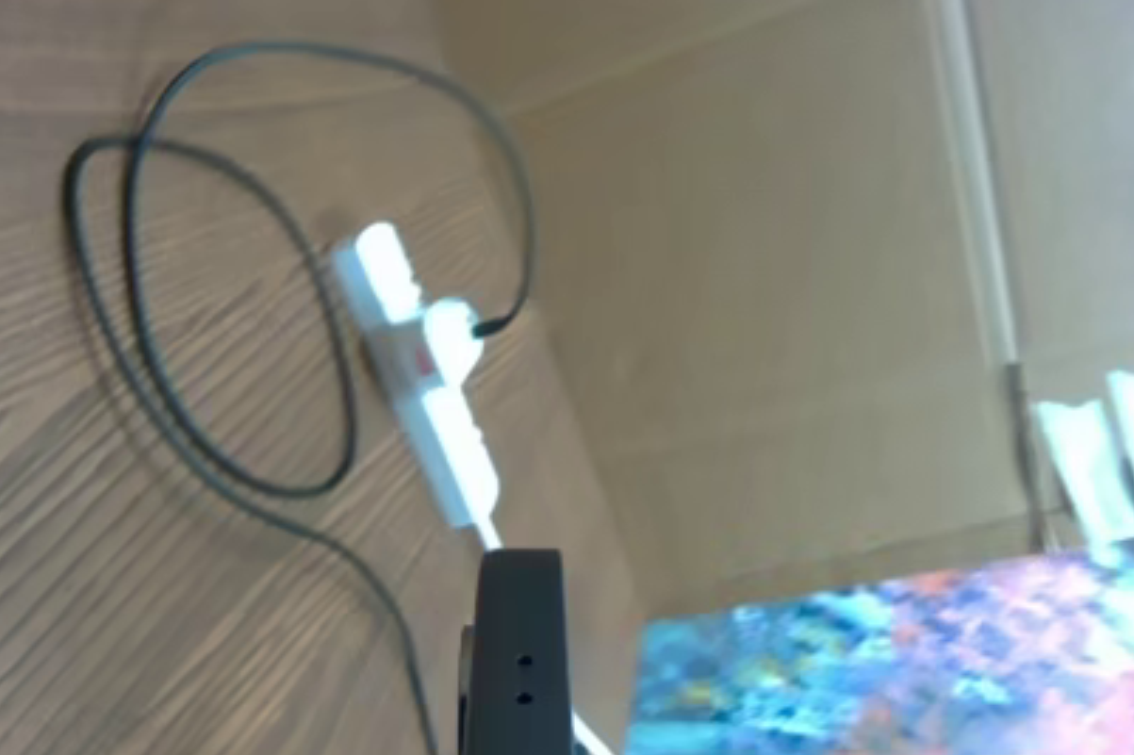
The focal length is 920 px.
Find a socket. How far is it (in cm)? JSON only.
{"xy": [422, 391], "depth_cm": 58.7}
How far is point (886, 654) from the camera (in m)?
1.075
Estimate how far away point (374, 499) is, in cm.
55.4
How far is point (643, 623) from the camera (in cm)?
109.5
